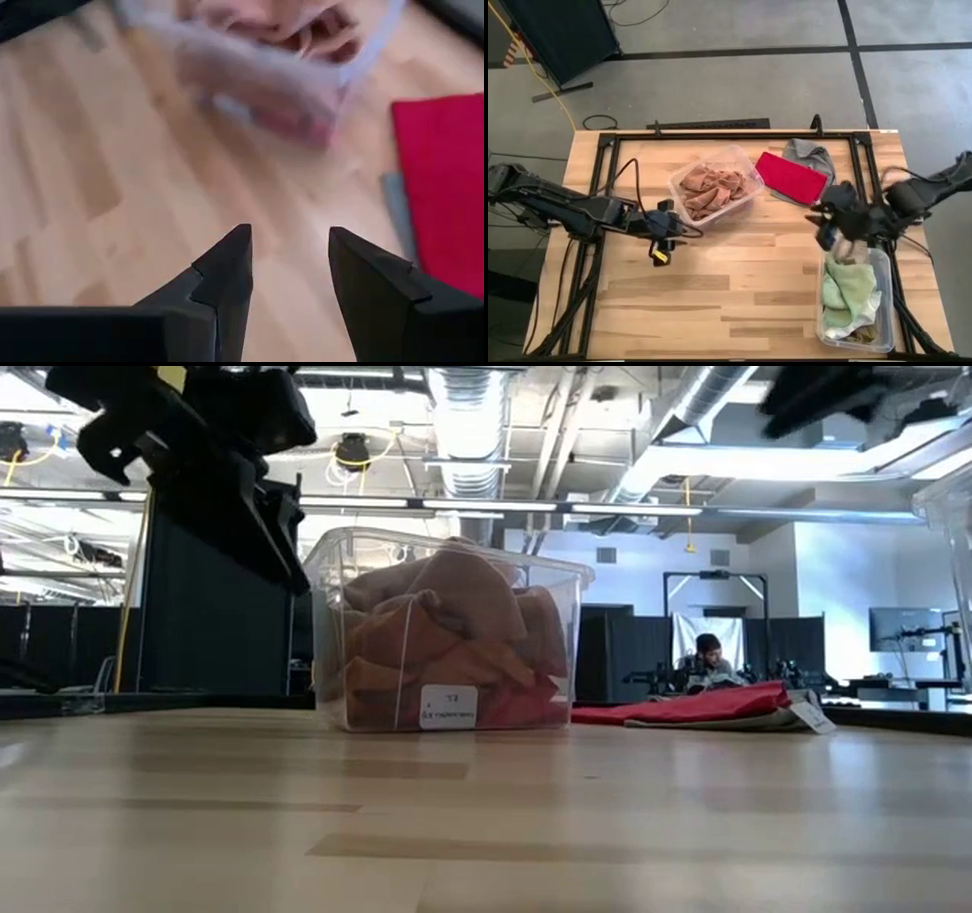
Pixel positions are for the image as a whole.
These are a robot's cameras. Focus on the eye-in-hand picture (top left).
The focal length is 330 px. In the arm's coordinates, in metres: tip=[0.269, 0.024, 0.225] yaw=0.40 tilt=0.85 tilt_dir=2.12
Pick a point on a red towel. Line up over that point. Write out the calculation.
Red towel: at (467, 191)
Spot straight below the gripper: (308, 312)
Error right in the image ≈ 0.168 m
Error up in the image ≈ 0.115 m
Image right, in the arm's axes = (cos(yaw), sin(yaw)) = (cos(0.40), sin(0.40)) = (0.921, 0.389)
Image up, in the arm's axes = (-sin(yaw), cos(yaw)) = (-0.389, 0.921)
Move = error right × image right + error up × image up = 0.168 × (0.921, 0.389) + 0.115 × (-0.389, 0.921) = (0.110, 0.171) m
Goal = tip + move = (0.269, 0.024) + (0.110, 0.171) = (0.379, 0.195) m
Length of the move = √(0.110² + 0.171²) = 0.203 m
Lined up before moving (within 0.02 m)? 0.203 ≥ 0.02, so no
